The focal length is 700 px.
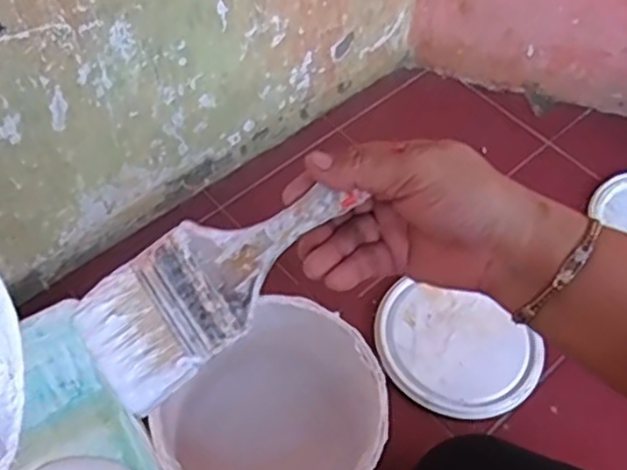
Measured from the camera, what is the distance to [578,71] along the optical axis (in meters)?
0.927

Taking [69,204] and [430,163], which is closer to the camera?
[430,163]

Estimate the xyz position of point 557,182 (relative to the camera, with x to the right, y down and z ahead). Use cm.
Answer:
(31.5, -6.7, 90.5)

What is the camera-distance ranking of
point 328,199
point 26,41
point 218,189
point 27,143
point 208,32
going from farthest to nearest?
point 218,189 → point 208,32 → point 27,143 → point 26,41 → point 328,199

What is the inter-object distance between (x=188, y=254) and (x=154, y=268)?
0.022m

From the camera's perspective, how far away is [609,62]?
912 mm

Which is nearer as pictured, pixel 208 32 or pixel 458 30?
pixel 208 32

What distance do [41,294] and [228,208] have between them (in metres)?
0.237

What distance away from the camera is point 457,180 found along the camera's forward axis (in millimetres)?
359

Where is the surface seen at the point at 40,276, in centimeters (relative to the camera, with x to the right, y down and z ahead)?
(-30.0, 4.6, 76.3)

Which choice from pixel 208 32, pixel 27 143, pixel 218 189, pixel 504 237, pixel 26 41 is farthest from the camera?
pixel 218 189

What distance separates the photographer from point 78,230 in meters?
0.760

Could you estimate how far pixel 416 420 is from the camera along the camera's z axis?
2.387ft

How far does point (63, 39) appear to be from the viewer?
58.8 cm

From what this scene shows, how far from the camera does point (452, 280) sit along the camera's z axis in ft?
1.263

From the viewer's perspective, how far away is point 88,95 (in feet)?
2.121

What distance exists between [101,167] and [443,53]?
501mm

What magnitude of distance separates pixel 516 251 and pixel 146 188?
52.9 cm

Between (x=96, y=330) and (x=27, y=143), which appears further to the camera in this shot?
(x=27, y=143)

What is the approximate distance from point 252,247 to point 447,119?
59.3 cm

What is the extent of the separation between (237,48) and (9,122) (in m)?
0.250

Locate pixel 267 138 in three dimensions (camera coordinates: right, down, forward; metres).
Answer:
(-0.059, -0.123, 0.883)

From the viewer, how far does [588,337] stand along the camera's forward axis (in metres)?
0.354
